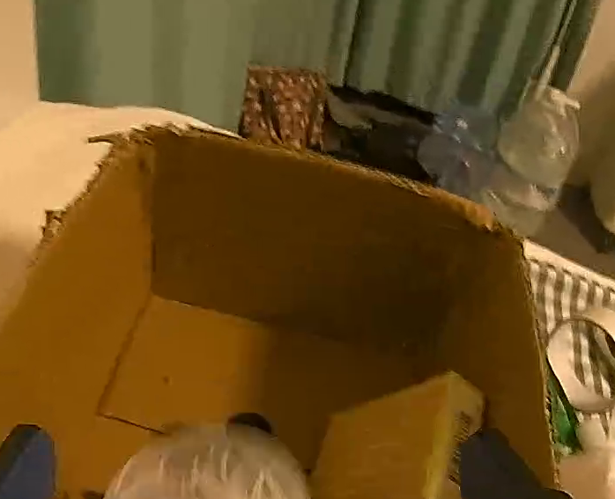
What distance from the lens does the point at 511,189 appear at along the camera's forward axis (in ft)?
5.072

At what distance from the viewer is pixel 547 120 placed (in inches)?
56.24

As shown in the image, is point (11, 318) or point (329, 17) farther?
point (329, 17)

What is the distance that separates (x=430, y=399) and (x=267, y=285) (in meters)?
0.139

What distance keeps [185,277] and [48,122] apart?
0.903 feet

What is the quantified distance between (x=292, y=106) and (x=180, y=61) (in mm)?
706

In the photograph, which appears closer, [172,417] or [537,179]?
[172,417]

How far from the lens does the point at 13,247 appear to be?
1.253 ft

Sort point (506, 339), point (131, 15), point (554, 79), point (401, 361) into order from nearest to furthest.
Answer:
1. point (506, 339)
2. point (401, 361)
3. point (131, 15)
4. point (554, 79)

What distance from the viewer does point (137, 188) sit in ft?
0.971

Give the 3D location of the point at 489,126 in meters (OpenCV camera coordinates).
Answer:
(0.600, -0.406, 1.680)

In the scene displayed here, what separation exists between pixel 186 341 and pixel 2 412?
17.7 cm

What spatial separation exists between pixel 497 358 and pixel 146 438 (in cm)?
20.9

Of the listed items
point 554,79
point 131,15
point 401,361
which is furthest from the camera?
point 554,79

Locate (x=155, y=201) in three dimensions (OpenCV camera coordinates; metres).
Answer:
(-0.091, -0.029, 0.318)

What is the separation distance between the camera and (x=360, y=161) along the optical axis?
160.2 centimetres

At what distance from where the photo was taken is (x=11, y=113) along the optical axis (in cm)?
48.5

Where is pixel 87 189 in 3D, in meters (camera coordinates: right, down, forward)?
(-0.105, -0.030, 0.244)

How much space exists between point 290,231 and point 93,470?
0.185 metres

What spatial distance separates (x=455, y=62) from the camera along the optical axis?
1944mm

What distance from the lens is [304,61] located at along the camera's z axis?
1.888 m

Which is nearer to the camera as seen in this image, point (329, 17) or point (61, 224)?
point (61, 224)

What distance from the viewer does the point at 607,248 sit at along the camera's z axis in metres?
1.666
